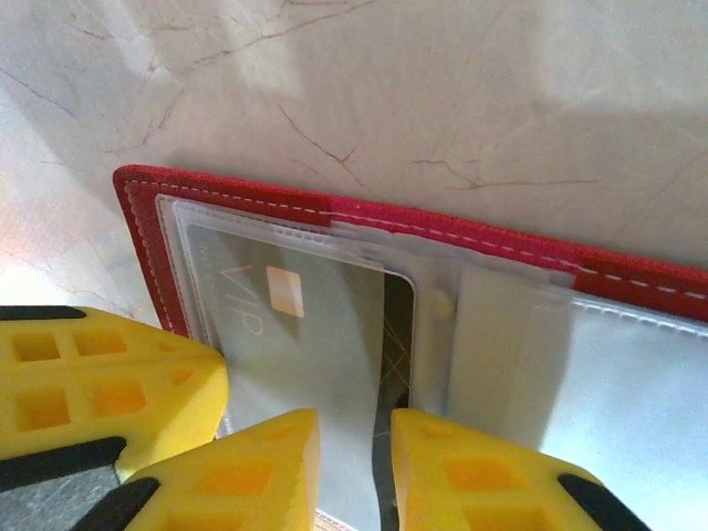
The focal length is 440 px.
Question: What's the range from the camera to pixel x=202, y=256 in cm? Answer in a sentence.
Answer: The range from the camera to pixel x=202, y=256 is 9.9 centimetres.

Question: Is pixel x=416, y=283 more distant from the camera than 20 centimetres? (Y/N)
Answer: N.

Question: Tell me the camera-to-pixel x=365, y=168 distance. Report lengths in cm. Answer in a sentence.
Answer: Pixel x=365, y=168 is at a depth of 7.7 centimetres.

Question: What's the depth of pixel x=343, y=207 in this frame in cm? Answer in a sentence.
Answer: The camera is separated from pixel x=343, y=207 by 7.7 centimetres.

